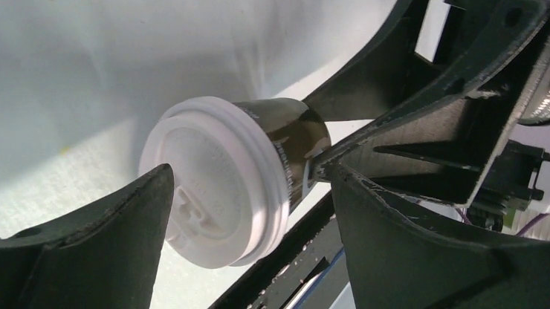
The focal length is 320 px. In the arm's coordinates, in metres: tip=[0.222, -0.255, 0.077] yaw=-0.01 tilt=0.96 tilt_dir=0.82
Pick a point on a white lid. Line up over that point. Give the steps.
White lid: at (228, 221)
Going straight down, the gripper lands at: (251, 169)
Error right in the image ≈ -0.015 m
Error up in the image ≈ -0.021 m
Image right, in the arm's axes = (cos(yaw), sin(yaw)) = (cos(-0.01), sin(-0.01)) = (1.000, -0.010)
Image up, in the arm's axes = (-sin(yaw), cos(yaw)) = (0.010, 1.000)
Move = error right × image right + error up × image up = -0.015 × (1.000, -0.010) + (-0.021) × (0.010, 1.000) = (-0.015, -0.021) m
Goal = tip + move = (0.222, -0.255) + (-0.015, -0.021) = (0.207, -0.276) m
Distance to move = √((-0.015)² + (-0.021)²) = 0.026 m
Lined up already (within 0.02 m)? 0.026 ≥ 0.02, so no
